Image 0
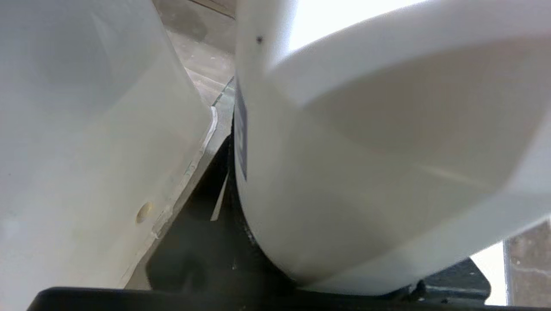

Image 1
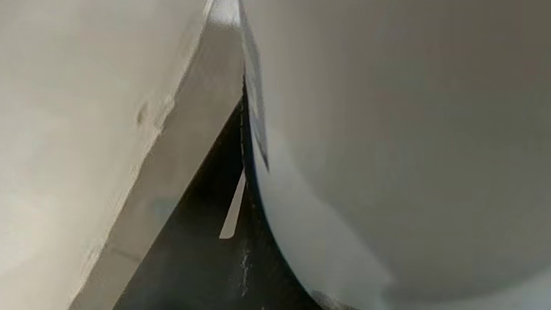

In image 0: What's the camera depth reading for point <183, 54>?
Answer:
About 14.9 inches from the camera.
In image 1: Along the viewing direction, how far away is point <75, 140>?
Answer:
Close to 15.0 inches.
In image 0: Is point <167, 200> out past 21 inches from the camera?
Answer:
No.
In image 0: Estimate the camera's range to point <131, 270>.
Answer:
About 8.9 inches from the camera.
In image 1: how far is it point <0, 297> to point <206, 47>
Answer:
9.2 inches
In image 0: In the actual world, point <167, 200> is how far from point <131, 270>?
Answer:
approx 2.5 inches
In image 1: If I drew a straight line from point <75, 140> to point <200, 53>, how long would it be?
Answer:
I'd say 4.6 inches.
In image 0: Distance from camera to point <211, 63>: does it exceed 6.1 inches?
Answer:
Yes.
